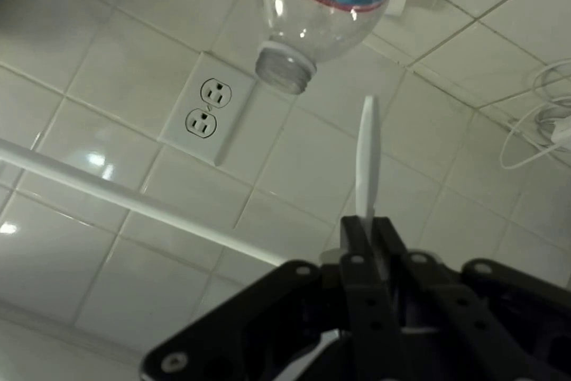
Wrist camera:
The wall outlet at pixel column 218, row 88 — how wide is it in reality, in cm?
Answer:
The width of the wall outlet at pixel column 218, row 88 is 6.8 centimeters.
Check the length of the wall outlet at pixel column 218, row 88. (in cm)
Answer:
Taking its longest dimension, the wall outlet at pixel column 218, row 88 measures about 11.0 centimeters.
